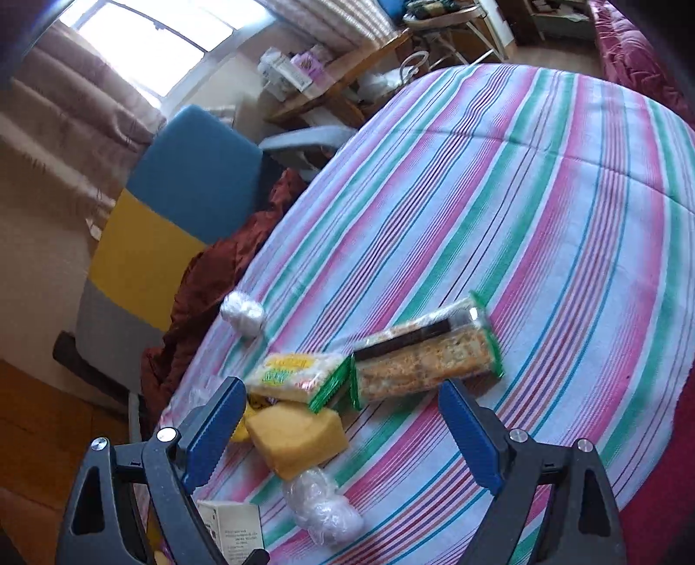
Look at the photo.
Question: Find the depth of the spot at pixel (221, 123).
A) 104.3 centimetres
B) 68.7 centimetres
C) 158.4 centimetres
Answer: B

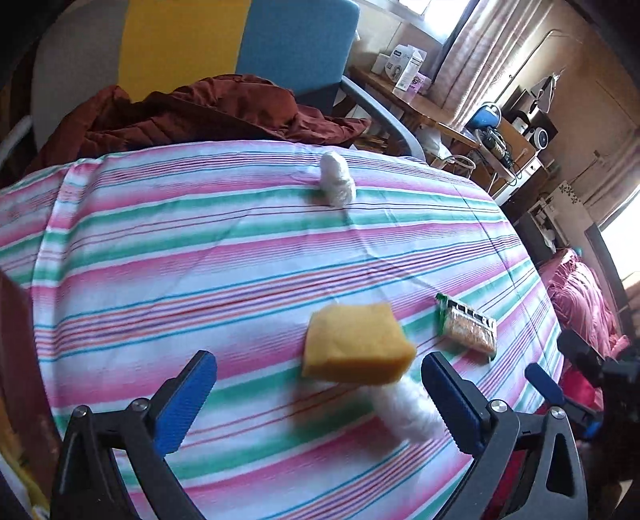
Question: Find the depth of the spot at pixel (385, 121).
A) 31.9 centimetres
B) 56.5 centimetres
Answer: B

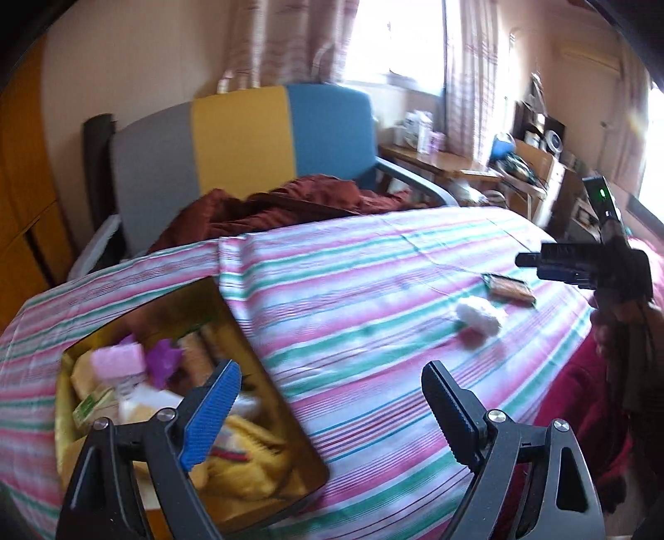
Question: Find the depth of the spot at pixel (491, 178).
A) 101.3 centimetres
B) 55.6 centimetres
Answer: A

